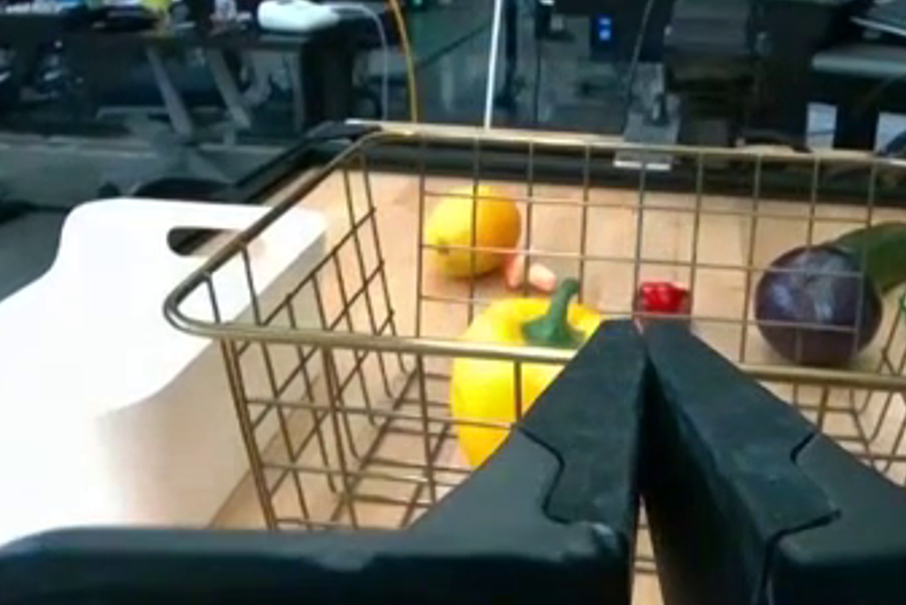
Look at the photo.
How far must the end effector move forward until its tips are level with the yellow pepper seen at [536, 321]?
Answer:
That'd be 21.8 cm.
is the yellow pepper seen at [536, 321] left of the jaws
Answer:
Yep.
